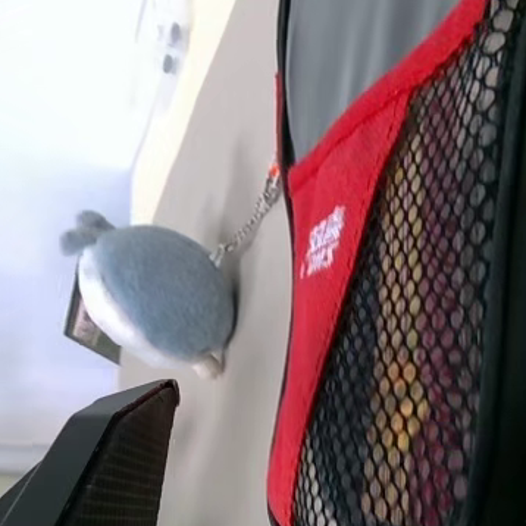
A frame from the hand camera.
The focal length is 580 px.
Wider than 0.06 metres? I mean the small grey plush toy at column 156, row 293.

yes

